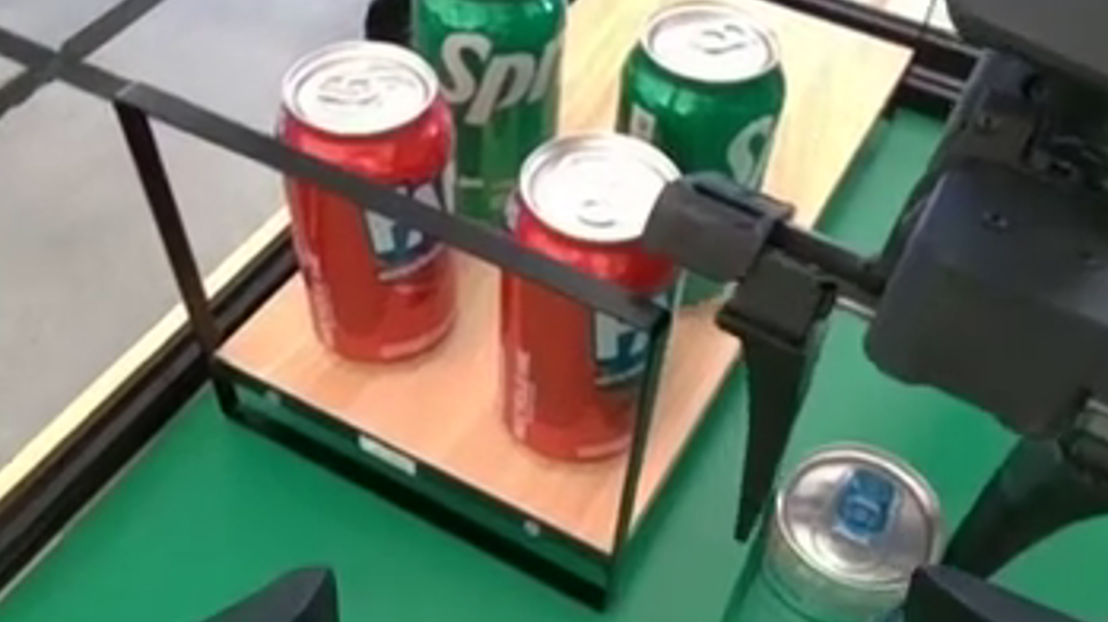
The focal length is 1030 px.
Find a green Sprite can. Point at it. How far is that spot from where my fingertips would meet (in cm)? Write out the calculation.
Where the fingertips would meet: pixel (626, 614), depth ≈ 11.0 cm
Green Sprite can: pixel (700, 77), depth ≈ 39.0 cm
Ahead = object depth − fingertip depth = 39.0 − 11.0 = 28.0 cm
Right of the fingertips ≈ 5.4 cm
Down from the fingertips ≈ -15.5 cm
Distance = √(ahead² + right² + down²) = √(28.0² + 5.4² + (-15.5)²) = 32.5 cm
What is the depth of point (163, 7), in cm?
231.8
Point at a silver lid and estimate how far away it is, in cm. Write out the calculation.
Position in the image: (363, 80)
Opposite edges: (284, 88), (436, 88)
Span in the image = 436 − 284 = 152 px
Real span ≈ 5.5 cm
Distance = focal length × real span / span in the image = 1030 × 5.5 / 152 = 37.3 cm
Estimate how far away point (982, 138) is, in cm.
23.9
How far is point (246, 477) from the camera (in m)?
0.482
